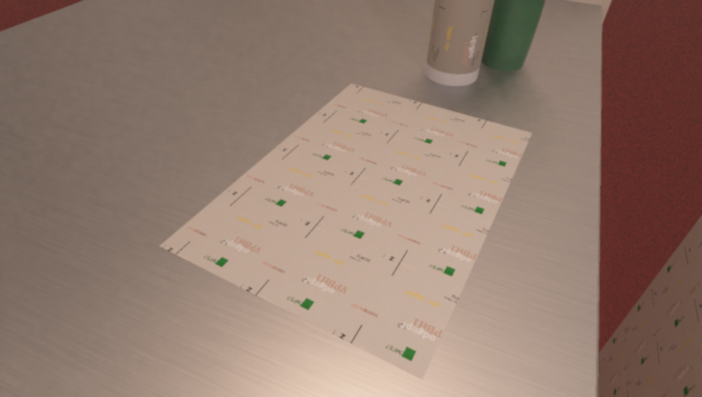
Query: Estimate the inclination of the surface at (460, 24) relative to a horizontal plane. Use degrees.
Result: 90
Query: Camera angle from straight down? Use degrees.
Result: 48
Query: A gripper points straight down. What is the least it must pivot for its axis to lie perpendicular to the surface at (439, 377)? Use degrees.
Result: 0
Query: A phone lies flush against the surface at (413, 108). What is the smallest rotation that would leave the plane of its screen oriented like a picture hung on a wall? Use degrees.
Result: 90
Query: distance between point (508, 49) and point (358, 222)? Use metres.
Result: 0.33
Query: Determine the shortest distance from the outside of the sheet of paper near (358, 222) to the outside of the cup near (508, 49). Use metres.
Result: 0.12
